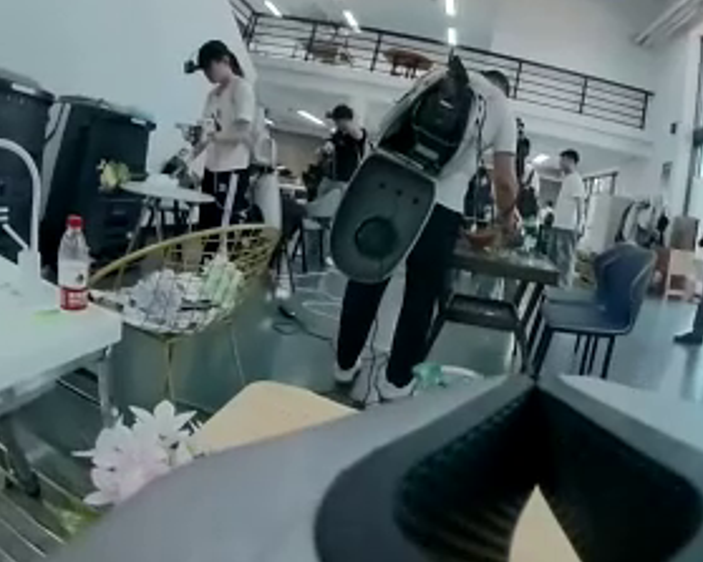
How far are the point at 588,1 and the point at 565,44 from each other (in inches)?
36.44

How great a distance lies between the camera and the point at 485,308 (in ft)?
6.26

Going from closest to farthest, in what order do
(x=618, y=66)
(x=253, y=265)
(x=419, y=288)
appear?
(x=253, y=265), (x=419, y=288), (x=618, y=66)

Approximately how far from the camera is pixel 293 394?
851 millimetres

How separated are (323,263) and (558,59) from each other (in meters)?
4.69

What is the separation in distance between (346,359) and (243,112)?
4.558ft

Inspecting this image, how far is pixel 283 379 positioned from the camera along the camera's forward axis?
1760mm

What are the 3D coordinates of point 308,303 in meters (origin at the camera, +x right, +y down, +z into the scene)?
(-0.288, 0.152, 2.784)

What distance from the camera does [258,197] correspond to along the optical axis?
7.623ft

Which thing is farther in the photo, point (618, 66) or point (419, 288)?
point (618, 66)

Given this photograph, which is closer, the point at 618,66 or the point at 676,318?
the point at 676,318

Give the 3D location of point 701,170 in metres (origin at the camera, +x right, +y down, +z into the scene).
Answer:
(4.656, -1.368, 3.536)

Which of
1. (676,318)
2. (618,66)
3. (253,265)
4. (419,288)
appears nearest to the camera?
(253,265)

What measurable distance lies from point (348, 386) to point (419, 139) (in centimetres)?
107.0

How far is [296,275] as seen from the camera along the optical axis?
3.46 metres

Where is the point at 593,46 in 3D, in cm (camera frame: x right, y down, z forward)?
(355.4, -370.7, 439.5)

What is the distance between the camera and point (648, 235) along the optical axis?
13.543 ft

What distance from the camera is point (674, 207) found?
392.9 centimetres

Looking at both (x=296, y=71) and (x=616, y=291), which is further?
(x=296, y=71)

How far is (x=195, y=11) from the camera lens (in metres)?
3.23

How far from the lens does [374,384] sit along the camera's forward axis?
1776 millimetres

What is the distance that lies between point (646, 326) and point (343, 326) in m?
2.86

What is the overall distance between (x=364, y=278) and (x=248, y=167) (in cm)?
116.0
